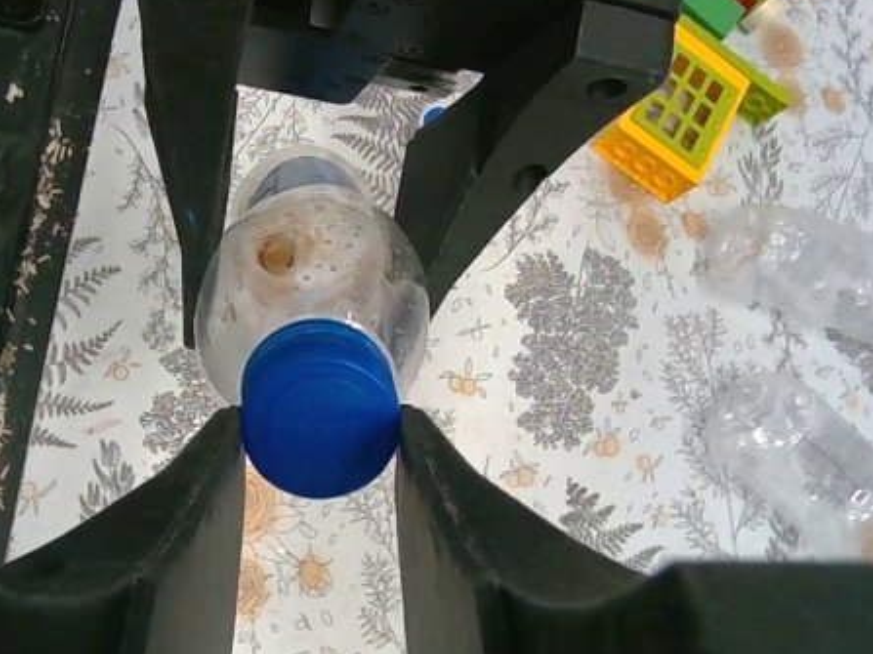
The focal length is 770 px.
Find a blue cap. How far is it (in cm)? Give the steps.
Location: (319, 381)
Opposite edges: (321, 319), (321, 498)
Apparent size = 498 − 319 = 179 px
Real size ≈ 3.4 cm
Depth = focal length × real size / apparent size = 770 × 3.4 / 179 = 14.6 cm
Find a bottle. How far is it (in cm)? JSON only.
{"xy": [827, 274], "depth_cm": 51.9}
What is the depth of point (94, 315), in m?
0.402
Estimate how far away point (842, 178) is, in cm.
54.7
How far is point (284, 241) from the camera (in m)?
0.180
